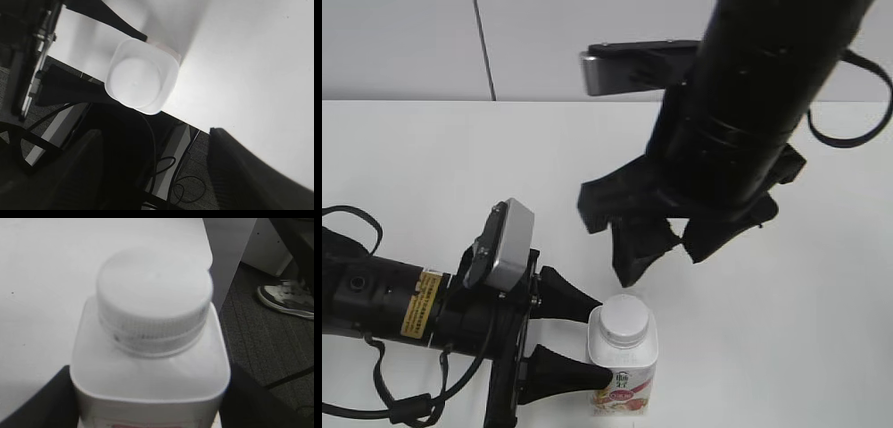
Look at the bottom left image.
- How far is the bottle at (150, 388) from me, looking through this camera? Answer in inches. Tell me briefly.
- About 4 inches from the camera.
